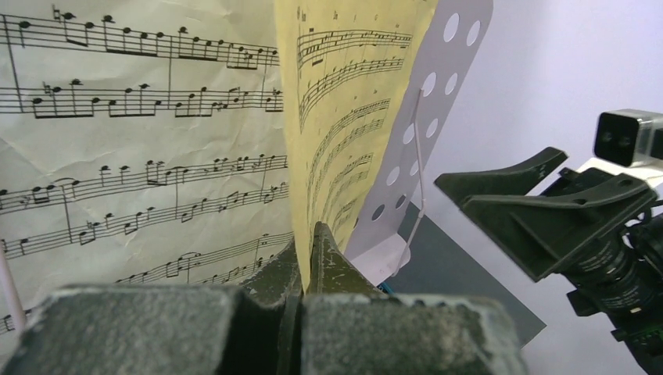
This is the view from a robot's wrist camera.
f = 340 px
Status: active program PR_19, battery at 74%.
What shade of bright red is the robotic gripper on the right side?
It isn't red; it's black or dark grey.
Tell me the distance between the camera and the white page at [117, 156]. In inches, please.
It's roughly 4.8 inches from the lens.
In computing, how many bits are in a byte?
Eight
Estimate depth: the spot at [556, 297]. In inches, please.
Approximately 28.6 inches.
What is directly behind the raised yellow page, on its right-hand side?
The panel with round holes
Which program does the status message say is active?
PR_19
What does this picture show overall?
A gripper holds a yellowish page of sheet music in front of a stand with holes, with another page on the left and a dark robotic gripper on the right.
Hey, which is nearer the camera, the spot at [621, 315] or the spot at [569, 79]?
The closer one is the spot at [621, 315].
